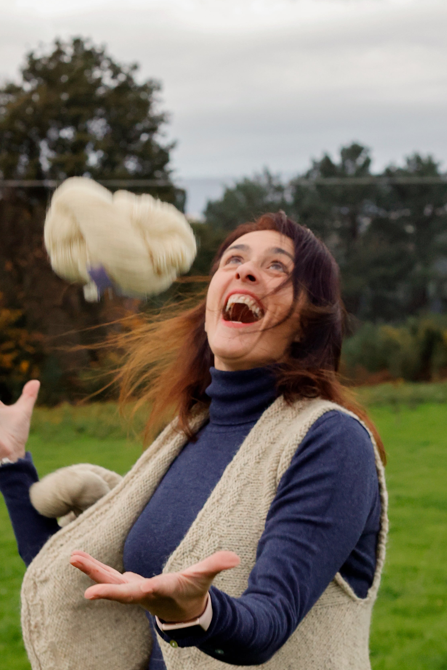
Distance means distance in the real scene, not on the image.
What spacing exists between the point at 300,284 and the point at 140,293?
568mm

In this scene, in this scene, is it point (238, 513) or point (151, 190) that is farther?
point (151, 190)

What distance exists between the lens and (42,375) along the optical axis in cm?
1571

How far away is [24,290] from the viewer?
51.6 feet

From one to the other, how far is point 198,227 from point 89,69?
3.76m

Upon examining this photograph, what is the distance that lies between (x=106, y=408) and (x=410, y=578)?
712 cm

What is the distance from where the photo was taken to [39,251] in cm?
1571

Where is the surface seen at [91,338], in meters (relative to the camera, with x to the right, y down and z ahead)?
(-2.21, 0.05, 15.18)

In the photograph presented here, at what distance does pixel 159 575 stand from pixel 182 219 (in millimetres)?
1320

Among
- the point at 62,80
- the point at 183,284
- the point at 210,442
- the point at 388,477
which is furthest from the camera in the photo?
the point at 62,80

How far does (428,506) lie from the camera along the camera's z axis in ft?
28.3

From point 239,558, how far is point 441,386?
620 inches

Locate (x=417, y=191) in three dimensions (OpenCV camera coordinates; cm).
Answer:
(402, -299, 1928)

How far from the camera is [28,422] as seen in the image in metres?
2.36

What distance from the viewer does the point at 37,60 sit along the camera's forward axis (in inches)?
657

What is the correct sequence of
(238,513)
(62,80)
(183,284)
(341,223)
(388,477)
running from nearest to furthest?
(238,513) → (183,284) → (388,477) → (62,80) → (341,223)

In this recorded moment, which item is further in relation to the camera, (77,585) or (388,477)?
(388,477)

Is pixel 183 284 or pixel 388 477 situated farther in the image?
pixel 388 477

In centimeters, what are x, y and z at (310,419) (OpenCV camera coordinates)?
(16, 16, 173)

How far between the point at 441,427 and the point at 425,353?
4.97 m

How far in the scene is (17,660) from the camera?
5.13m

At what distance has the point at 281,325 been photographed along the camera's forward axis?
6.40 feet

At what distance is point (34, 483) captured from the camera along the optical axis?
7.43ft
